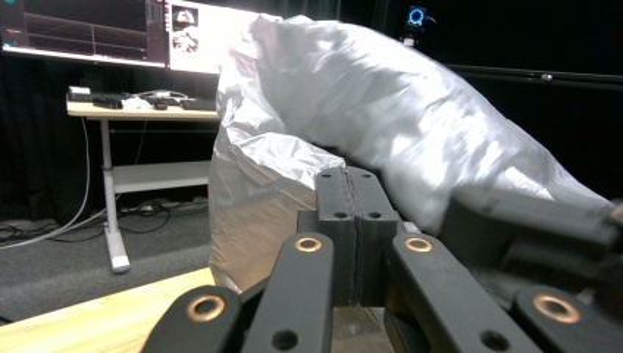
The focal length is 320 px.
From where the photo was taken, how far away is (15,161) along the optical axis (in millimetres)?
1618

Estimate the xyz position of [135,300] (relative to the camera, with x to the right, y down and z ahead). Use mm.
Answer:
(-258, 181, 464)

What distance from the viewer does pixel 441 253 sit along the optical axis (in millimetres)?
69

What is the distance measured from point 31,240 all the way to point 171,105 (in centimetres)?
98.8

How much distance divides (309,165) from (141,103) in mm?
1465

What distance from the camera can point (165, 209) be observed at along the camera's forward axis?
2049mm

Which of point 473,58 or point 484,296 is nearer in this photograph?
point 484,296

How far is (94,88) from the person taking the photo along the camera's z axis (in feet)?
5.10

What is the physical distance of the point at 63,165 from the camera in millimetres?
1673

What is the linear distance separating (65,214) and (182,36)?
115.4cm

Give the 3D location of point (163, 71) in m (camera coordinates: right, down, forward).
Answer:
(-0.843, -0.602, 1.805)

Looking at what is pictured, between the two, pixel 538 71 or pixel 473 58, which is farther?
pixel 473 58

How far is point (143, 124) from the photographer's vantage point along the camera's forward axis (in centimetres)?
179.6

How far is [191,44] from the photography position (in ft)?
5.46

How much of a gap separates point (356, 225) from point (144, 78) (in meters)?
2.01

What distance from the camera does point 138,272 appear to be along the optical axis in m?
1.46

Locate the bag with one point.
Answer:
(382, 111)

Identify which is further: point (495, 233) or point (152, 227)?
point (152, 227)
